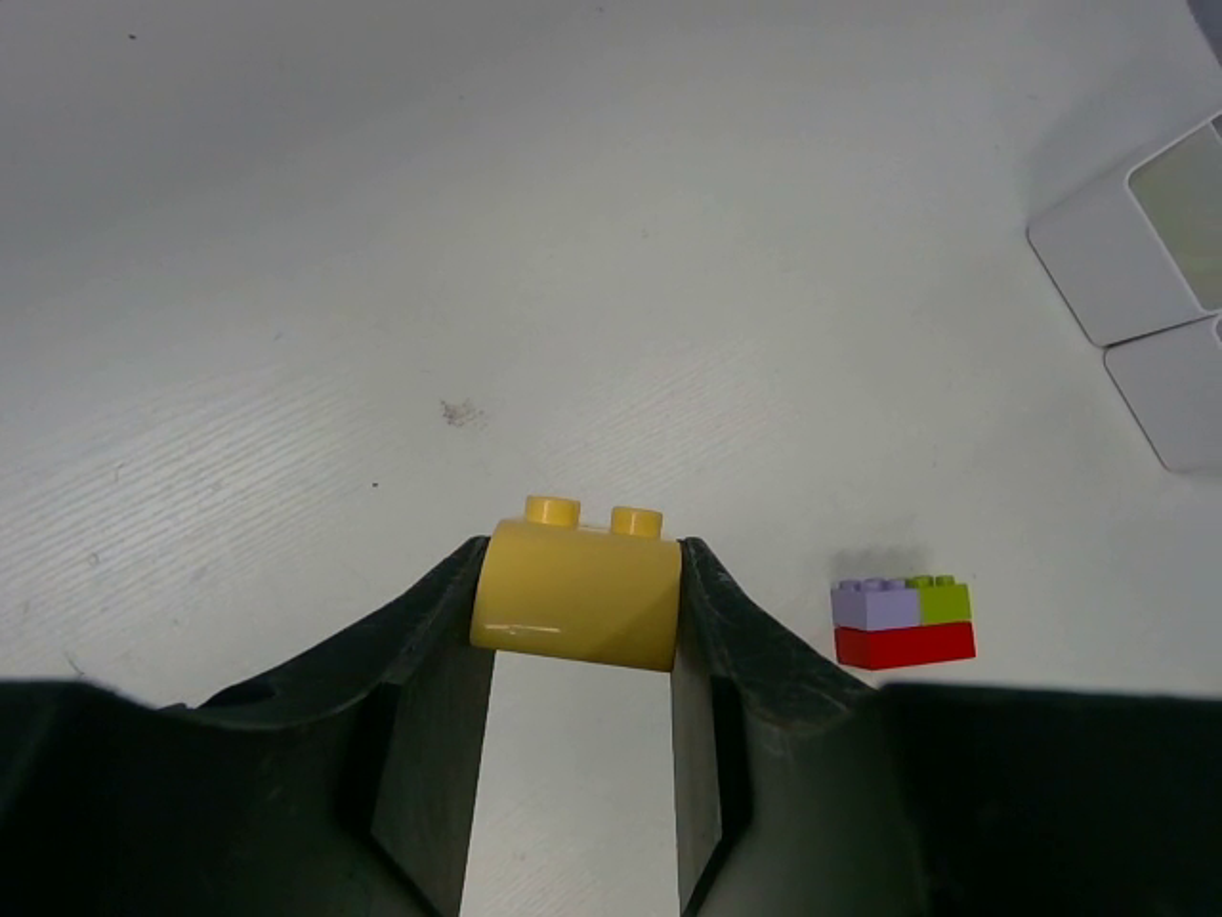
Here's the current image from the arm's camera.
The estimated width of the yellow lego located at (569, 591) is 0.021 meters.
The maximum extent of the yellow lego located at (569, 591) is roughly 0.032 meters.
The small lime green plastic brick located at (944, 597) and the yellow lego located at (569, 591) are 0.326 meters apart.
